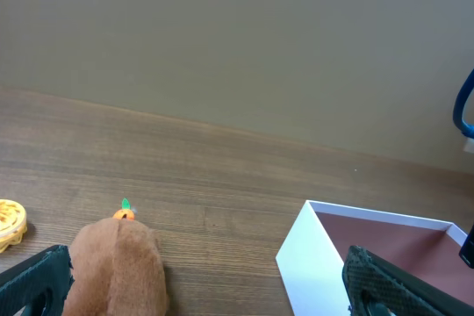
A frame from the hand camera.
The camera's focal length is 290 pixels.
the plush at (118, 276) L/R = Left
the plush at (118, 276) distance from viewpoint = 7.3 inches
